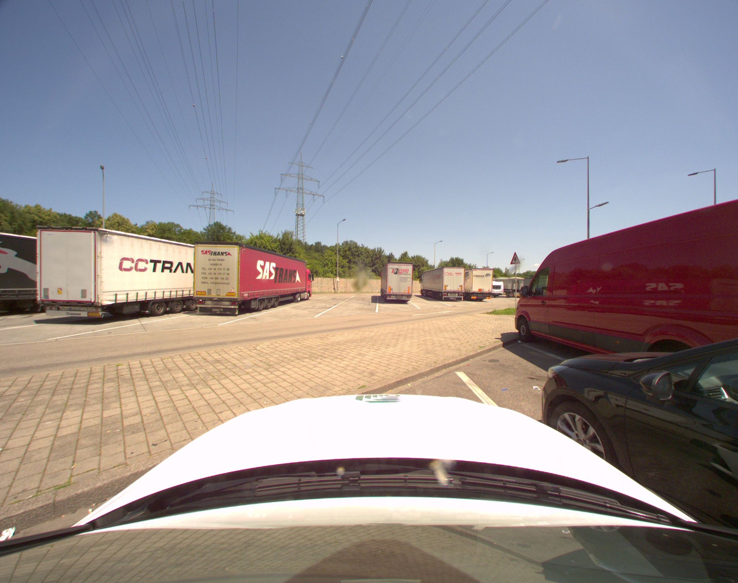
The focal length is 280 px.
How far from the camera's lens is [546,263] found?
698cm

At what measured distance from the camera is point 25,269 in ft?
46.2

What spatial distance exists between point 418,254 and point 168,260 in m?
63.5

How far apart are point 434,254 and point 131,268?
62138 millimetres

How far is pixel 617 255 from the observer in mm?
4702

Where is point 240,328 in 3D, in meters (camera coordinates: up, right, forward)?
(-1.54, -5.42, 11.17)

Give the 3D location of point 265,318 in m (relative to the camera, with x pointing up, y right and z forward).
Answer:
(-1.51, -5.87, 14.92)

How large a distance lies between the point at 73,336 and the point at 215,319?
17.0ft

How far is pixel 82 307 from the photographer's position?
497 inches

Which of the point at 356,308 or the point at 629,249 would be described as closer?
the point at 629,249

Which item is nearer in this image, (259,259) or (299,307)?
(259,259)

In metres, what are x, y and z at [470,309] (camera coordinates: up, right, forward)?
(-1.44, 7.15, 20.55)

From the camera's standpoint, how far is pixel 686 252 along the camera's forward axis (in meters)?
3.57

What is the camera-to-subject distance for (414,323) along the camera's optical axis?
10888 millimetres

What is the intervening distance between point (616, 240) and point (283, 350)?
269 inches

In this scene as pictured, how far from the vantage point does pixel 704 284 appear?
3336mm

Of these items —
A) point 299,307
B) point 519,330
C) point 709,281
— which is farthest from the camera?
point 299,307

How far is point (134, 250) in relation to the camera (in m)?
13.1

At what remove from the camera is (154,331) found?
10.7m

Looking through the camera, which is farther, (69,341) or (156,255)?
(156,255)

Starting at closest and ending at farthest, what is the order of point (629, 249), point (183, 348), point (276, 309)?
point (629, 249) < point (183, 348) < point (276, 309)

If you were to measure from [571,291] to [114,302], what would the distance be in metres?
16.9

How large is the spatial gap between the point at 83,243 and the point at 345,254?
44.9 metres
